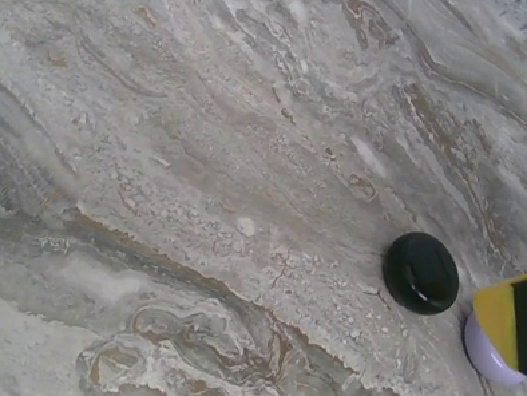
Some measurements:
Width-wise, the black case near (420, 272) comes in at 4.8 cm.
